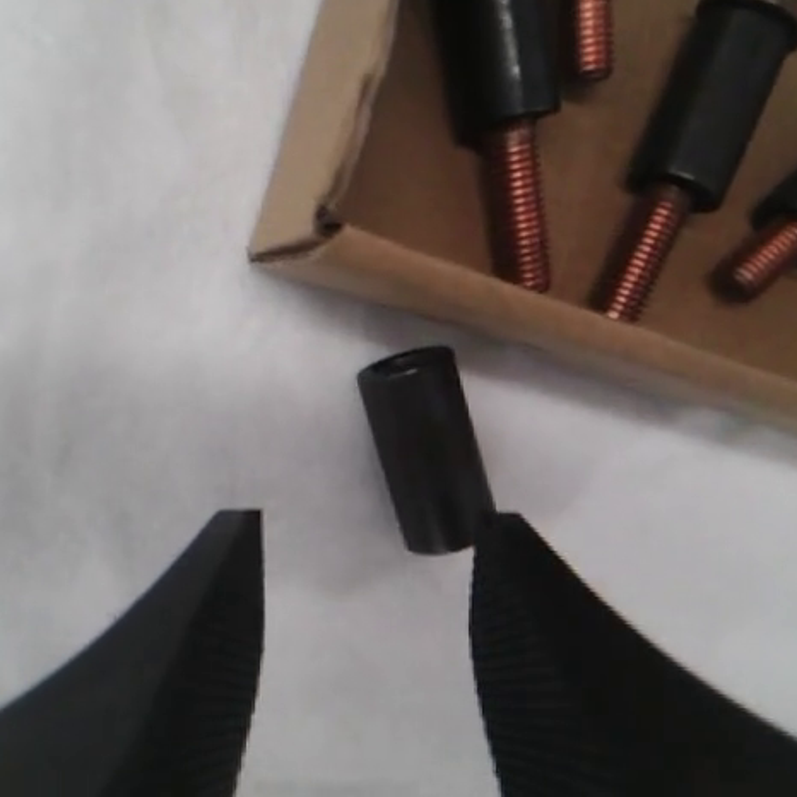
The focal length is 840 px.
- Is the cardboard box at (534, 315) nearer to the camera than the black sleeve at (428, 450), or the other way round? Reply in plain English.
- Of the black sleeve at (428, 450) and the cardboard box at (534, 315), the shallower in depth is the cardboard box.
